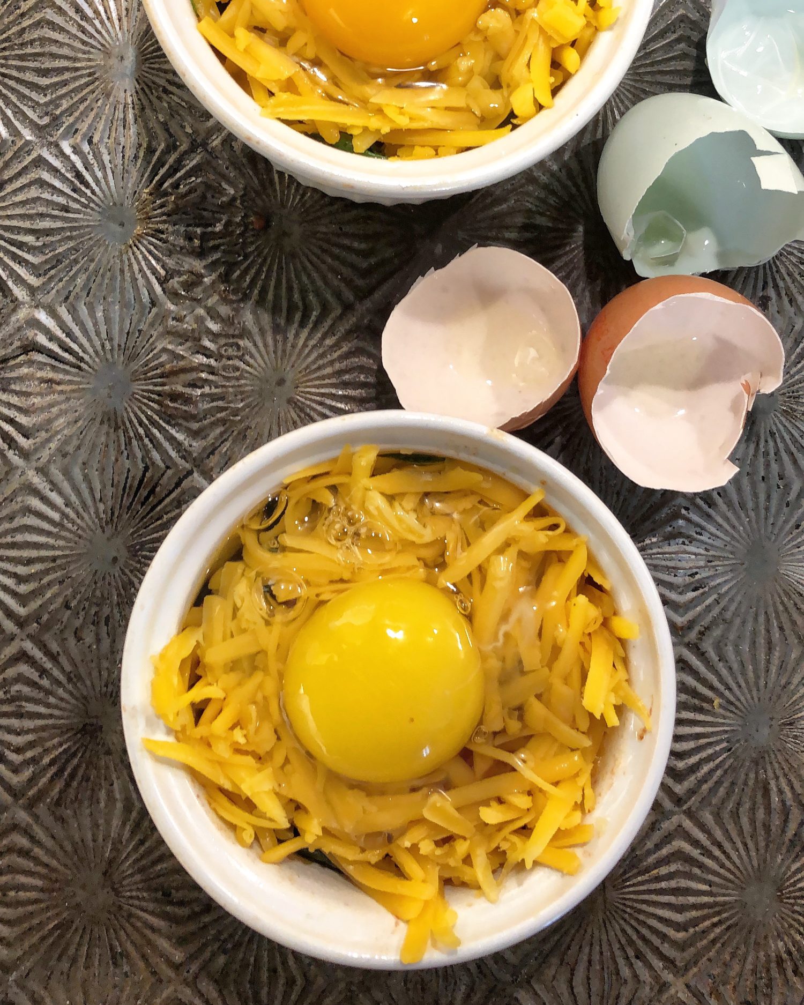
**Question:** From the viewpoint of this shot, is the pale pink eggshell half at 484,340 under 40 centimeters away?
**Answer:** yes

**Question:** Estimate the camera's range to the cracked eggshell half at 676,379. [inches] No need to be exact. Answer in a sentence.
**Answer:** From the lens, the cracked eggshell half at 676,379 is about 8 inches away.

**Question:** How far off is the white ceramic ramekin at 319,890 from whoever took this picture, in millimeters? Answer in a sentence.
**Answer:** The white ceramic ramekin at 319,890 has a depth from the camera of 185 millimeters.

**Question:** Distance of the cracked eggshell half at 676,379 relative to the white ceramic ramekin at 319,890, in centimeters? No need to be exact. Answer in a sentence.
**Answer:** In the real scene, the white ceramic ramekin at 319,890 and the cracked eggshell half at 676,379 are separated by 11 centimeters, point to point.

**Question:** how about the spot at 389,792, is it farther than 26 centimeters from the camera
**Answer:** no

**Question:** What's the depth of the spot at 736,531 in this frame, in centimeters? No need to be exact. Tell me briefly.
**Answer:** The spot at 736,531 sits 22 centimeters from the camera.

